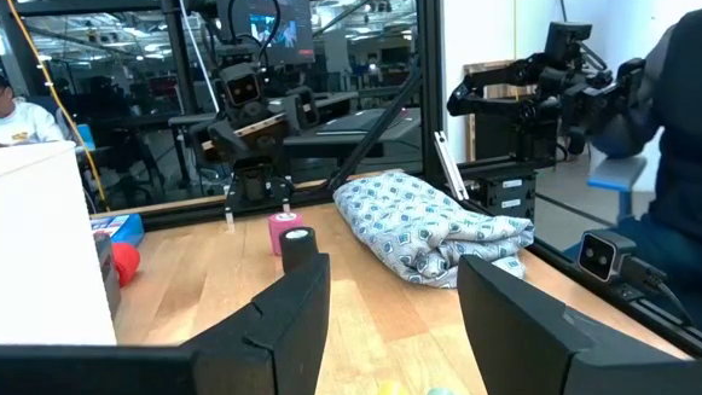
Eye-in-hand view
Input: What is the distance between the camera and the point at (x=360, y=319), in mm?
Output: About 344 mm.
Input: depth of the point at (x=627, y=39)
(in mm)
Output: It's 2712 mm away.
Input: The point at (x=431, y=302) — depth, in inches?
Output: 13.9 in from the camera.
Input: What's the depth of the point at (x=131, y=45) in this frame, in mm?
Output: Around 2492 mm.
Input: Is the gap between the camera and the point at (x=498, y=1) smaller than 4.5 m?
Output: yep
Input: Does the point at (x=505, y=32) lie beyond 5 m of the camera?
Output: nope
